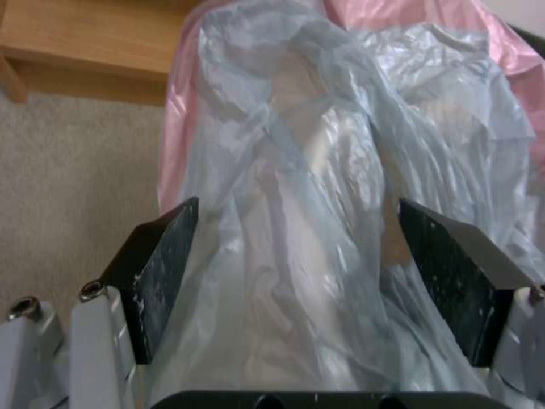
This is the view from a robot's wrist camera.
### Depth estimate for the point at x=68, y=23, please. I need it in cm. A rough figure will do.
That's 31 cm.

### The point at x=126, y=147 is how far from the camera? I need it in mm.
368 mm, roughly.

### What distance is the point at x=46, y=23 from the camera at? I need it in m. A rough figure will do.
It's about 0.30 m away.

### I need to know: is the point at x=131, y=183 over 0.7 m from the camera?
Nope

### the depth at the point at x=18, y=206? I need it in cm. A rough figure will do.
Around 30 cm.

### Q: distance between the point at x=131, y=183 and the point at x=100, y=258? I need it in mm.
roughly 80 mm

